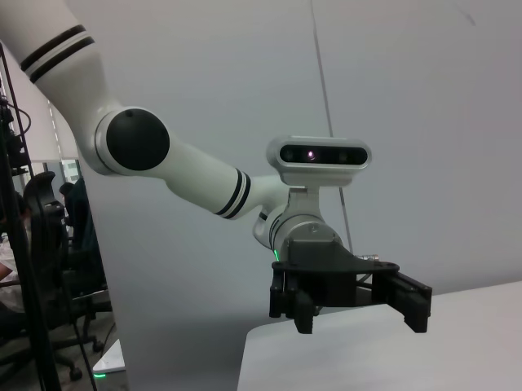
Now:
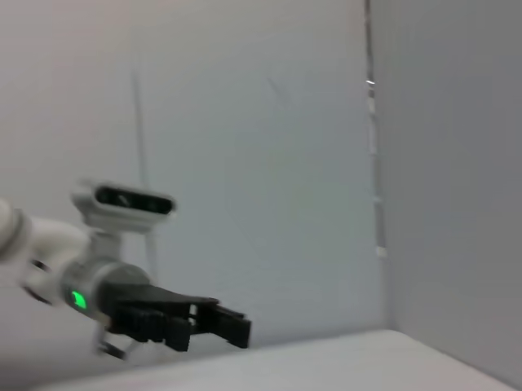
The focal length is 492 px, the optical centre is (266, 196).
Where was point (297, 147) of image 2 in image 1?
[495, 76]
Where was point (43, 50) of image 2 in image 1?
[230, 29]
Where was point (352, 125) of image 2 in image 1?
out of view
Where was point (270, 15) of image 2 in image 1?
out of view
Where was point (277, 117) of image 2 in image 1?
[468, 47]
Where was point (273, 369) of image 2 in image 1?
[495, 315]
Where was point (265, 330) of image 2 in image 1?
[477, 276]
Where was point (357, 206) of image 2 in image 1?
out of view
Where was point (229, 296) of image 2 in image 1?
[434, 243]
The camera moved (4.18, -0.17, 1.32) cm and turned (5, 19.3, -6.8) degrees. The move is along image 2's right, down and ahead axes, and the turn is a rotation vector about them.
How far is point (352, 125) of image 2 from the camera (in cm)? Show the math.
Same point in image 1: out of view, so can't triangulate
Estimated depth ≈ 92.5 cm
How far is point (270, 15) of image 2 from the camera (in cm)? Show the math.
Same point in image 1: out of view, so can't triangulate
Estimated depth ≈ 86.1 cm
